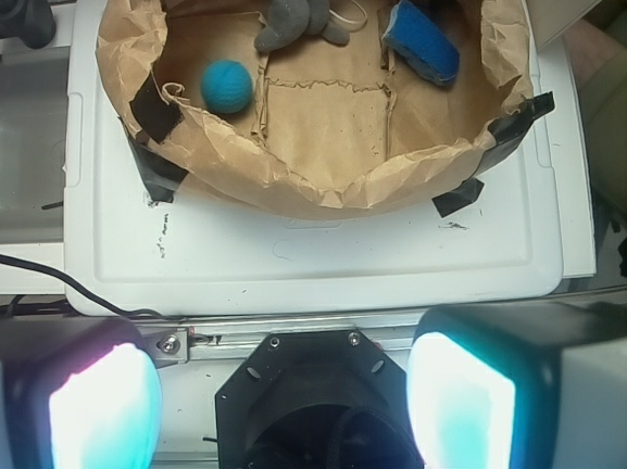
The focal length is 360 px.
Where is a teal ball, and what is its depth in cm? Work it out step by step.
Position in the image: (226, 87)
Edge pixels: (226, 60), (226, 113)
Span in the image = 113 − 60 = 53 px
Real span ≈ 4.1 cm
Depth = focal length × real span / span in the image = 360 × 4.1 / 53 = 27.8 cm
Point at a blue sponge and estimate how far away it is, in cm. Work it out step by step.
Position in the image: (423, 43)
Edge pixels: (407, 62), (438, 29)
Span in the image = √((438 − 407)² + (62 − 29)²) = 45 px
Real span ≈ 3.3 cm
Depth = focal length × real span / span in the image = 360 × 3.3 / 45 = 26.4 cm
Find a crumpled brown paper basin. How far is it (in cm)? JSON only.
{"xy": [297, 192], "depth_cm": 16.7}
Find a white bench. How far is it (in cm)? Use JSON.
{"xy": [320, 256], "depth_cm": 29.0}
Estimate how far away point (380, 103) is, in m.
0.305
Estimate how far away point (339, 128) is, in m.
0.304
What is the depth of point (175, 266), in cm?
29.2
